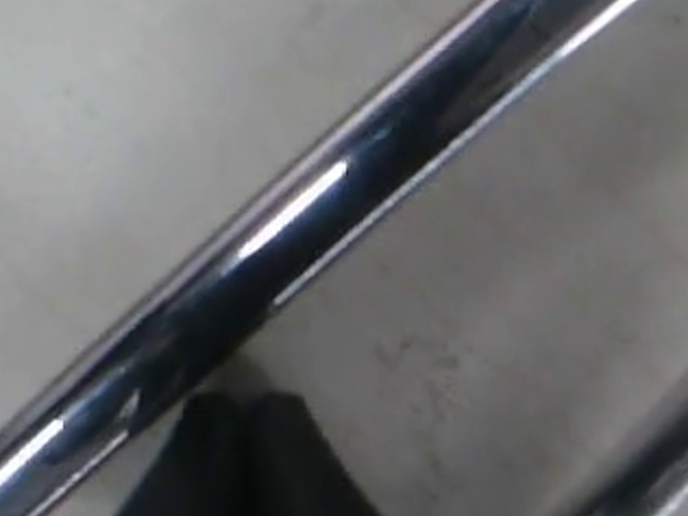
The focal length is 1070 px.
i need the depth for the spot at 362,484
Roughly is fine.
12 cm
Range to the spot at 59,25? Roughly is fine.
11 cm
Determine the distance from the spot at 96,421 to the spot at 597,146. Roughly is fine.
6 cm
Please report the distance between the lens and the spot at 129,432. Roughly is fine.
12 cm
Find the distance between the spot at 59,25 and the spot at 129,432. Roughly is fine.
4 cm
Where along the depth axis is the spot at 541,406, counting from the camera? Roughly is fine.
12 cm
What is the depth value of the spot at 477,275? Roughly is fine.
11 cm
